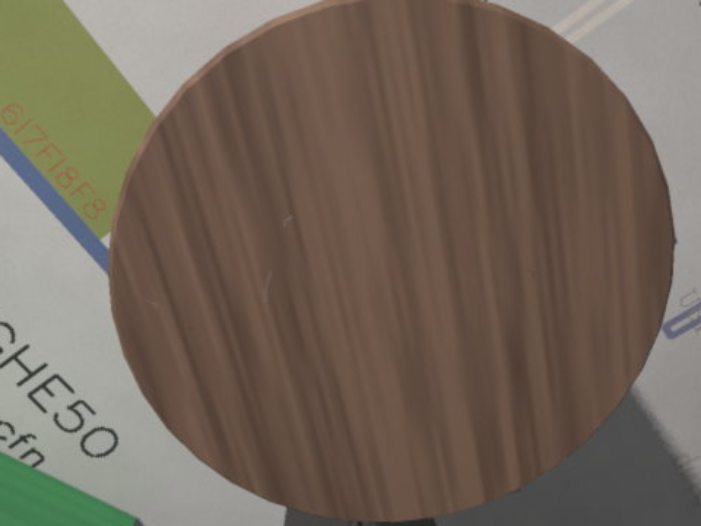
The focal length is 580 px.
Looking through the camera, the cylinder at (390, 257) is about 5.0 cm away.
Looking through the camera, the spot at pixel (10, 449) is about 14.8 cm away.
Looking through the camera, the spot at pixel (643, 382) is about 15.3 cm away.
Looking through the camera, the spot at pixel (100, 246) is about 13.2 cm away.
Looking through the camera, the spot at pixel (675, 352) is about 15.1 cm away.
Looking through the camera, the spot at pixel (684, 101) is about 13.1 cm away.
